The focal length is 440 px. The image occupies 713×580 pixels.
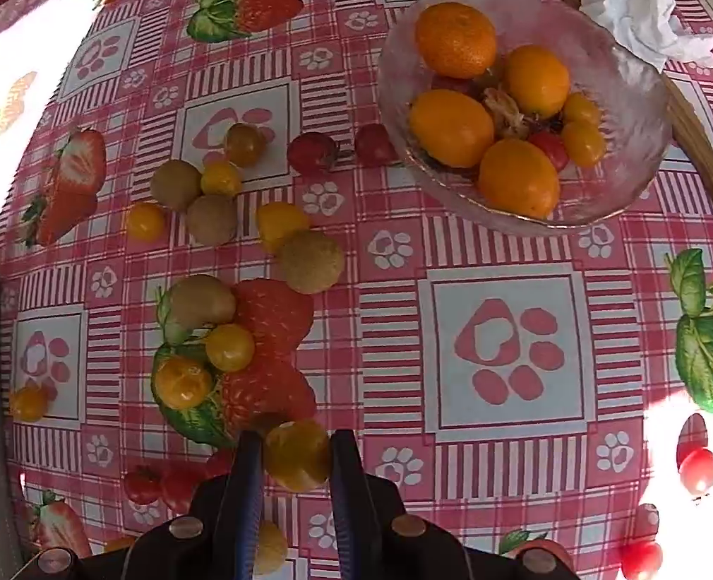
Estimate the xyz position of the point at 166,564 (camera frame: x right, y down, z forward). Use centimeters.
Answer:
(-3.0, 4.4, 5.5)

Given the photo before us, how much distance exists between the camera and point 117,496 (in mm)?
182

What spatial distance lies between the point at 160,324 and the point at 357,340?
0.325 ft

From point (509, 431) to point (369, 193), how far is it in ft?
0.400

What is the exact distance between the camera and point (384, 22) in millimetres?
225

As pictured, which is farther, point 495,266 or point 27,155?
point 27,155

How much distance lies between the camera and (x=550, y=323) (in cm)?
17.3

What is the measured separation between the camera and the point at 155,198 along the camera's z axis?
0.200 m

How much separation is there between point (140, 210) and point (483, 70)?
176 mm

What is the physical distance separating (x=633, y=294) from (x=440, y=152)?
107 mm

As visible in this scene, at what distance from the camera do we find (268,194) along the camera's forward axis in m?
0.208

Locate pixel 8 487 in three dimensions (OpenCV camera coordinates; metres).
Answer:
(-0.219, 0.122, 0.189)

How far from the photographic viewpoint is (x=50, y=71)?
27.8cm

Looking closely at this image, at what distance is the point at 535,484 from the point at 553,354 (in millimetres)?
54

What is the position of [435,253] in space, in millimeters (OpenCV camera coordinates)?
(35, -16, 188)

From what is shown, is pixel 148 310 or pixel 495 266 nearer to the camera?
pixel 495 266

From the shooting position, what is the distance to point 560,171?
6.94 inches

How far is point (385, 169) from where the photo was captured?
0.659 feet

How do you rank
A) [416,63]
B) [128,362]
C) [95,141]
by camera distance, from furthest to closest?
[95,141], [128,362], [416,63]

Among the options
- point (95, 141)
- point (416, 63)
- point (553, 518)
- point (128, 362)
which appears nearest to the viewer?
point (553, 518)

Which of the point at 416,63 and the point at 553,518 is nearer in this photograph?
the point at 553,518

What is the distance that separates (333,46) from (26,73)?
0.309 meters

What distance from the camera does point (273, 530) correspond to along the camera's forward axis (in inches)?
6.19
